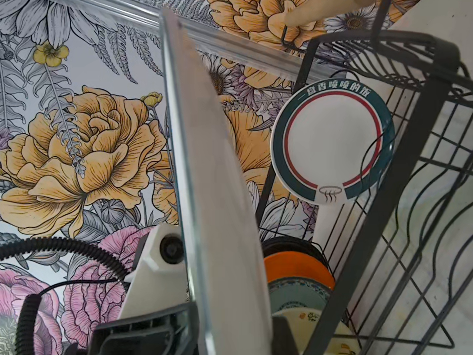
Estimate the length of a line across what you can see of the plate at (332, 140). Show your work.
True span ≈ 17.7 cm
Edges: (332, 79), (332, 203)
Apparent span = 203 − 79 = 124 px
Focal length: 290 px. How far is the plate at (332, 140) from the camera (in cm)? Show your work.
Distance = focal length × true span / apparent span = 290 × 17.7 / 124 = 41.4 cm
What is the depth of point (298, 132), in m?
0.428
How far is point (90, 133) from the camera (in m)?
0.650
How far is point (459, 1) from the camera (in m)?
0.370
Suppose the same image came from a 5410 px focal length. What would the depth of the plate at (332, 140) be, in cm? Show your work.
Distance = focal length × true span / apparent span = 5410 × 17.7 / 124 = 772.2 cm
